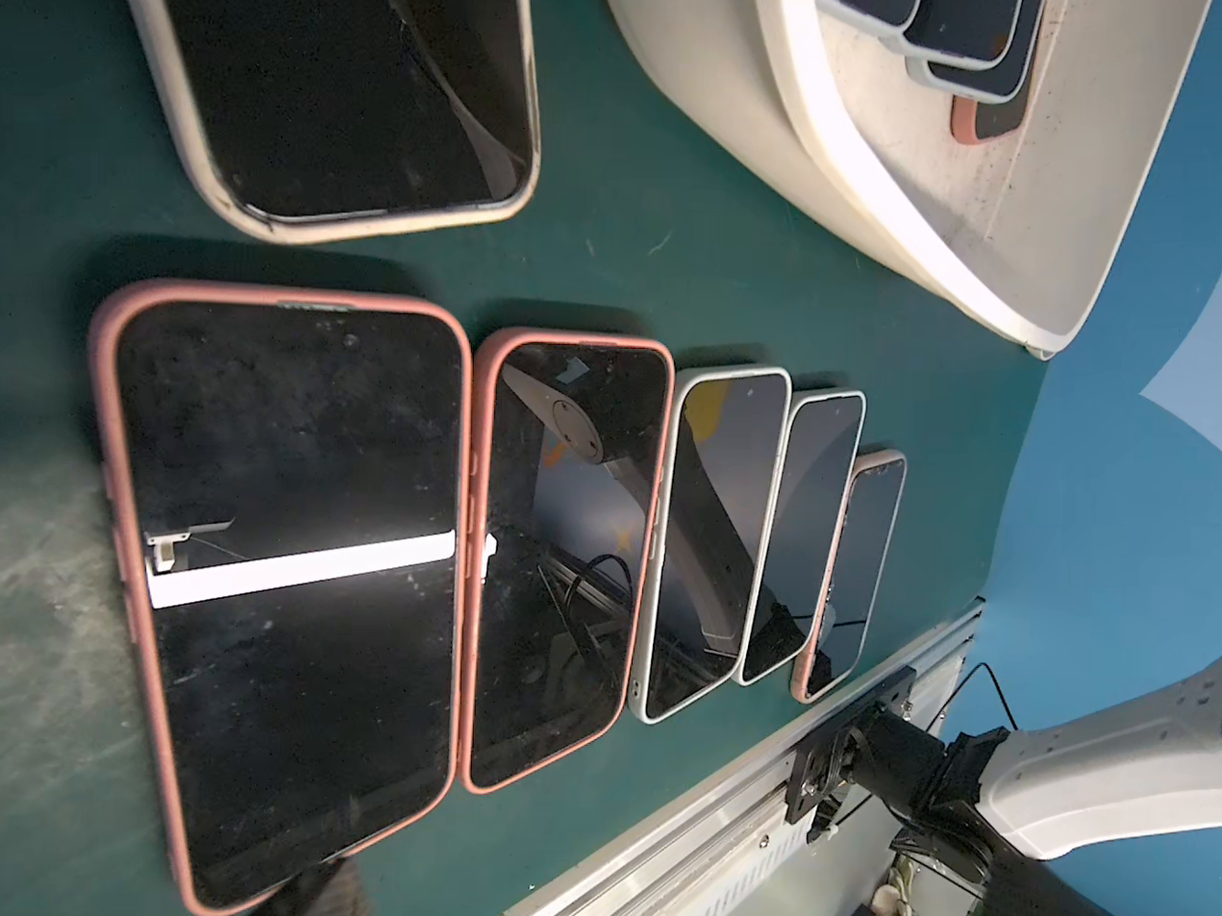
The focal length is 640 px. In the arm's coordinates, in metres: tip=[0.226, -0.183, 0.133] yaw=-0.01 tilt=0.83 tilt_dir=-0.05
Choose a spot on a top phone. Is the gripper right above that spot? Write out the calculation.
Top phone: at (328, 0)
Where the gripper would land: (346, 563)
Offset right in the image ~ 0.023 m (measured parallel to the ground, though from here the point appears left of the landing spot)
Offset up in the image ~ 0.110 m
Image right, in the arm's axes = (cos(yaw), sin(yaw)) = (cos(-0.01), sin(-0.01)) = (1.000, -0.010)
Image up, in the arm's axes = (-sin(yaw), cos(yaw)) = (0.010, 1.000)
Move = offset right * image right + offset up * image up = 0.023 * (1.000, -0.010) + 0.110 * (0.010, 1.000) = (0.024, 0.110) m
New position = tip + move = (0.226, -0.183) + (0.024, 0.110) = (0.250, -0.073) m
Length of the move = sqrt(0.024**2 + 0.110**2) = 0.113 m
Lined up (within 0.02 m)? 0.113 >= 0.02, so no
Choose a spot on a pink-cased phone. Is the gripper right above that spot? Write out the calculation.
Pink-cased phone: at (142, 296)
Where the gripper would land: (346, 563)
Offset right in the image ~ -0.021 m
Offset up in the image ~ 0.065 m
Image right, in the arm's axes = (cos(yaw), sin(yaw)) = (cos(-0.01), sin(-0.01)) = (1.000, -0.010)
Image up, in the arm's axes = (-sin(yaw), cos(yaw)) = (0.010, 1.000)
Move = offset right * image right + offset up * image up = -0.021 * (1.000, -0.010) + 0.065 * (0.010, 1.000) = (-0.020, 0.065) m
New position = tip + move = (0.226, -0.183) + (-0.020, 0.065) = (0.206, -0.118) m
Length of the move = sqrt((-0.020)**2 + 0.065**2) = 0.068 m
Lined up (within 0.02 m)? 0.068 >= 0.02, so no
